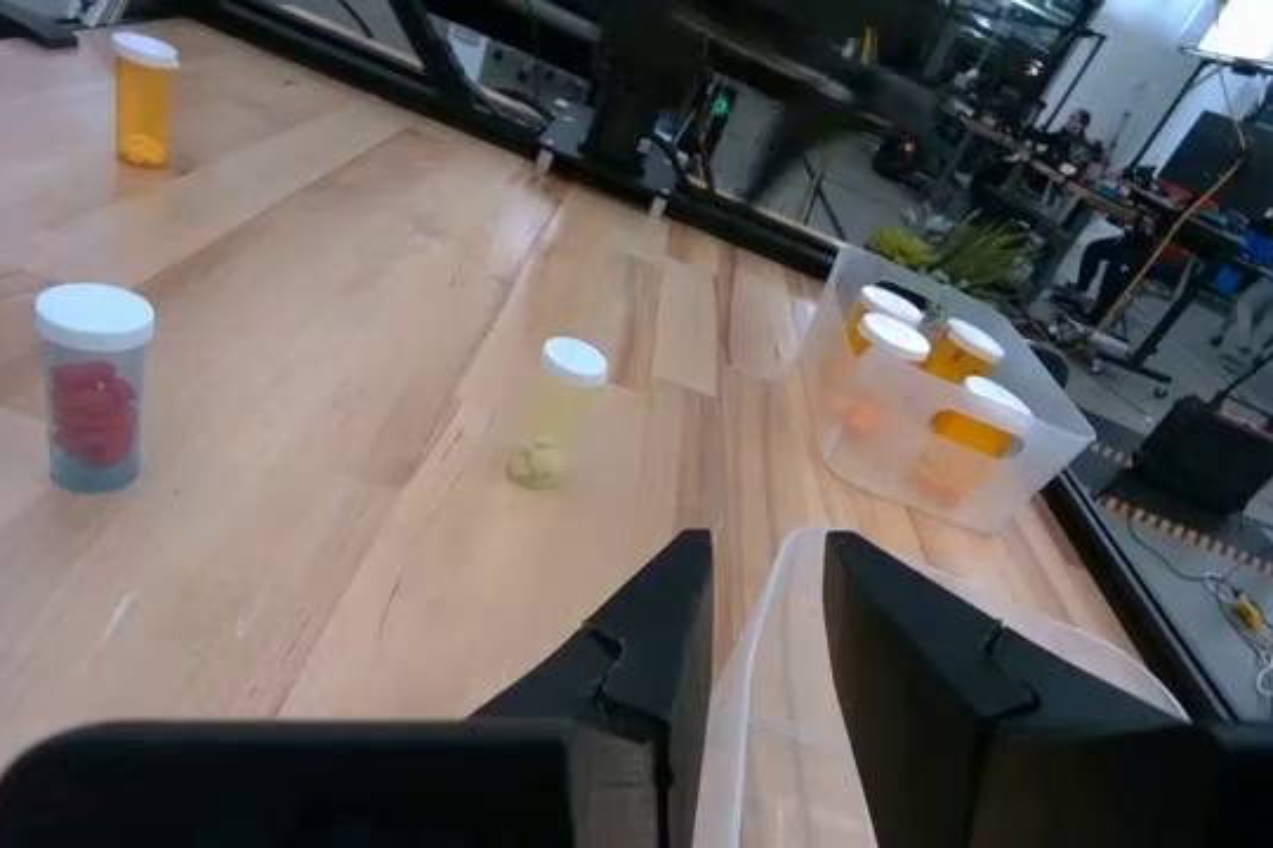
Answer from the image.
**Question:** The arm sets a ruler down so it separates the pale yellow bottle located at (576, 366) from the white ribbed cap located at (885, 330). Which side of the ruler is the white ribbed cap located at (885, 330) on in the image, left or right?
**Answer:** right

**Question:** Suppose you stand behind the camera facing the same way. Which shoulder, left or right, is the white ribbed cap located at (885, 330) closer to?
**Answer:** right

